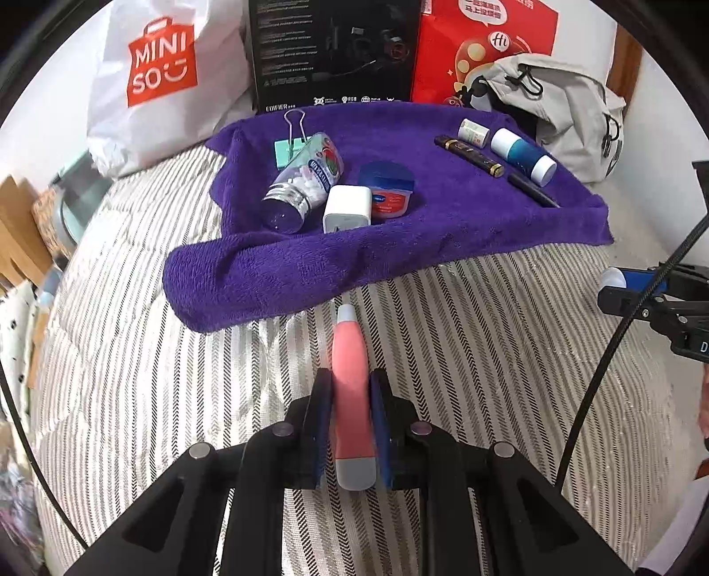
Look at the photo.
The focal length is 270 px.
Seen from the camera, of point (212, 144) and point (283, 321) the further one is point (212, 144).
Ranking point (487, 423) and point (125, 218) by depth, the farther comes out as point (125, 218).
In the real scene, point (229, 115) and point (487, 423) are separated by 0.395 m, point to point.
When point (321, 365) and point (424, 204) are compared by camera distance, the farther is point (424, 204).
Seen from the camera, point (229, 115) lies at a depth of 0.254 m.
